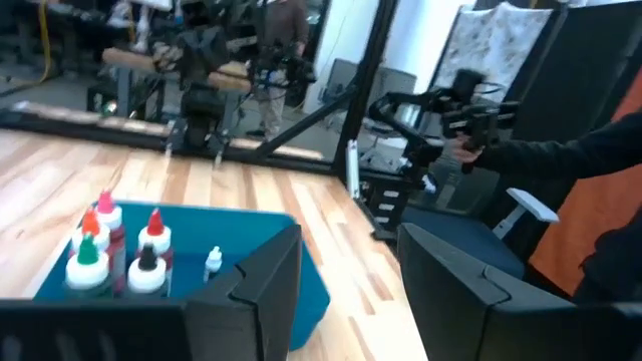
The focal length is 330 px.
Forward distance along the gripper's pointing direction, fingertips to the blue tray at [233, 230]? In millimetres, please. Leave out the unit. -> 314
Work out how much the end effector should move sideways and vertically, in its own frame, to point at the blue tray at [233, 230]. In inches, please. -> left: 5.5 and down: 6.5
